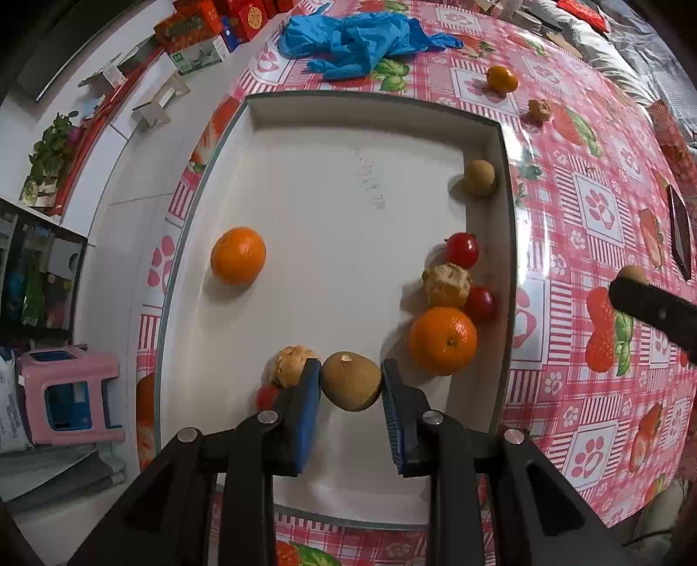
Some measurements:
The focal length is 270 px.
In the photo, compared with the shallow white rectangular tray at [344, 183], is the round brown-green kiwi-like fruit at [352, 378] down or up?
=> Down.
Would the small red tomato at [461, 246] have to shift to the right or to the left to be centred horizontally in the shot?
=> Left.
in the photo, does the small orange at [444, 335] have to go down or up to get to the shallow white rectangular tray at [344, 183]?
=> Up.
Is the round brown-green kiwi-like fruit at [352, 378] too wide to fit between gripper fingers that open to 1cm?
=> Yes.
